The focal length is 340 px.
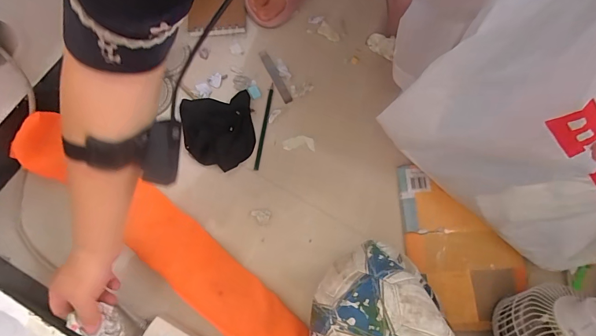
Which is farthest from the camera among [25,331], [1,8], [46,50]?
[46,50]

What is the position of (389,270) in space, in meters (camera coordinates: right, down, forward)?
(0.102, 0.115, 0.381)

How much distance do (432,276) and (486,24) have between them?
0.38 metres

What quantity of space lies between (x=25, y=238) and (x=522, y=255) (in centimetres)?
79.0

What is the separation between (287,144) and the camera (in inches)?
23.15

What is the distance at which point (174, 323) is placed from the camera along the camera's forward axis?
484 mm

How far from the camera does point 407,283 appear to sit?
367 millimetres

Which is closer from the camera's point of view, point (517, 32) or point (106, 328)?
point (517, 32)

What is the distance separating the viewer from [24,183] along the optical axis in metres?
0.57

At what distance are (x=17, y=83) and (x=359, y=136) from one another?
0.54 m

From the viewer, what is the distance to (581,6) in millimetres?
265

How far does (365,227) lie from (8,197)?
23.49 inches

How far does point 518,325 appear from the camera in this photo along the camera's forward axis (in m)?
0.45

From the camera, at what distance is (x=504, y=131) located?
1.262 feet

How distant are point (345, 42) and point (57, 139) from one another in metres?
0.53

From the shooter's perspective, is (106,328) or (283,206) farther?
(283,206)

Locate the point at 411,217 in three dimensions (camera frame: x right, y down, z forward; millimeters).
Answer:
(186, 81, 554)

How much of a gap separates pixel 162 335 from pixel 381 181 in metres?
0.41

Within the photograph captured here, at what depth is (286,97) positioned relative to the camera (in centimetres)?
61.6

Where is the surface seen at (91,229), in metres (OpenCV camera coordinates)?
(-0.234, 0.069, 0.385)

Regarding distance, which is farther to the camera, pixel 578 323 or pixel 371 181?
pixel 371 181

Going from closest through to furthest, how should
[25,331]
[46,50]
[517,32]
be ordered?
1. [517,32]
2. [25,331]
3. [46,50]

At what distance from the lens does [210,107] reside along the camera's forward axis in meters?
0.59
